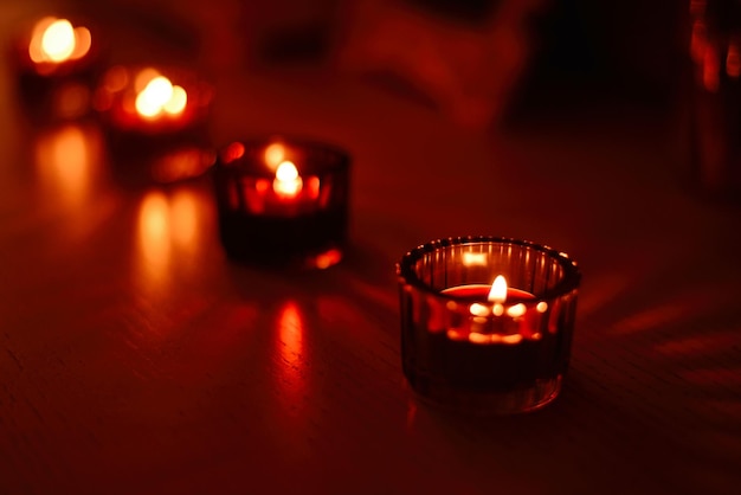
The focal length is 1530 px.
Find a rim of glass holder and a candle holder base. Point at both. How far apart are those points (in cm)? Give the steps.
Rim of glass holder: pixel (463, 240), depth ~ 50.3 cm
Candle holder base: pixel (484, 398), depth ~ 47.1 cm
Difference in the image plane ~ 4.9 cm
Depth difference = 50.3 - 47.1 = 3.2 cm
Straight-line distance = sqrt(difference in the image plane**2 + depth difference**2) = sqrt(4.9**2 + 3.2**2) = 5.9 cm
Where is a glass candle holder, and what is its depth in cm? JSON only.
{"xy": [487, 322], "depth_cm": 46.1}
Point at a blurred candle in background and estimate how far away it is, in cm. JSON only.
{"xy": [155, 122], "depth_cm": 69.0}
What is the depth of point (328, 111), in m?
0.772
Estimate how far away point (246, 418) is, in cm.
47.2
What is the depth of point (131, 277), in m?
0.565
